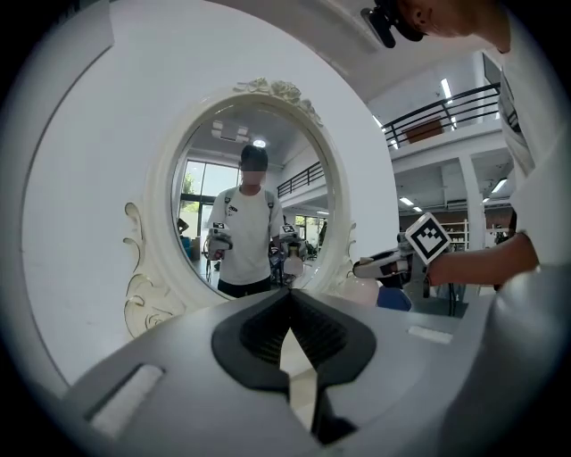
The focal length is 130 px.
- How far away from the viewer does the spot at (339,318) sit? Roughly is fine.
- I'd say 6 cm.
- Range to the spot at (393,129)? Roughly is fine.
- It's roughly 235 cm from the lens.
- Let me know the depth of the spot at (392,304). Roughly is fine.
- Approximately 59 cm.
- Which is at a greater distance from the camera, the spot at (290,121) or the spot at (381,212)?
- It's the spot at (381,212).
- what is distance of the spot at (401,286) to the camera
Roughly is fine.
- About 23 cm from the camera.
